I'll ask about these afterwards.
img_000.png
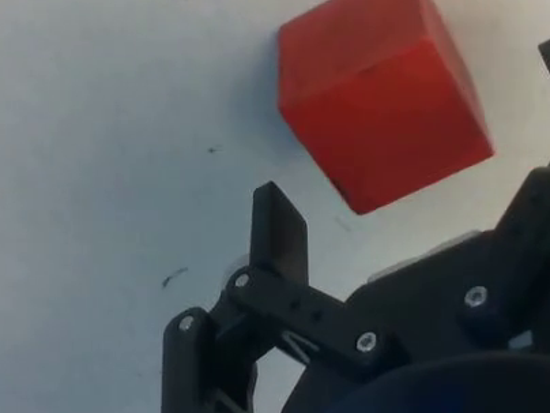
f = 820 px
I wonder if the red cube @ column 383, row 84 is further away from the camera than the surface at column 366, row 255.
Nope

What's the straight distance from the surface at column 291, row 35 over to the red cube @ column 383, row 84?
1.9 inches

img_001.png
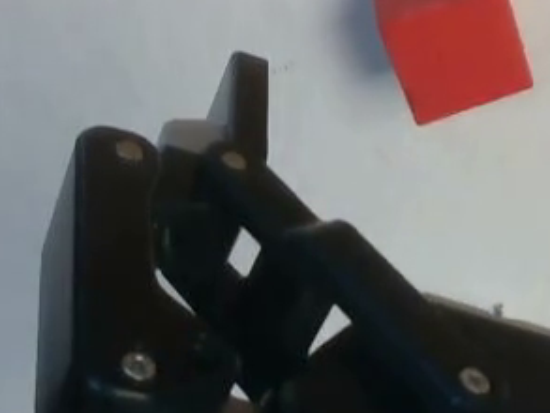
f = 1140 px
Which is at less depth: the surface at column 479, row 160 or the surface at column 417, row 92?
The surface at column 417, row 92

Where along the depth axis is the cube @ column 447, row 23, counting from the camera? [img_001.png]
17.3 inches

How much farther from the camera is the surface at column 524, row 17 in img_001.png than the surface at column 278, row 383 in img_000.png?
3.6 inches

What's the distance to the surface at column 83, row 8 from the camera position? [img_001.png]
19.4 inches

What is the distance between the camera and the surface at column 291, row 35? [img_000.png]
10.7 inches

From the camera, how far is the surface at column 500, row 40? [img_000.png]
11.1 inches

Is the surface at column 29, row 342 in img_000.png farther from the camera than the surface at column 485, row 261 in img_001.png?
Nope

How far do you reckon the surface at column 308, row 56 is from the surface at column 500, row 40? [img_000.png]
2.8 inches

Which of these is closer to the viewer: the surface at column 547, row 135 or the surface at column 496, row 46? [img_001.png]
The surface at column 496, row 46

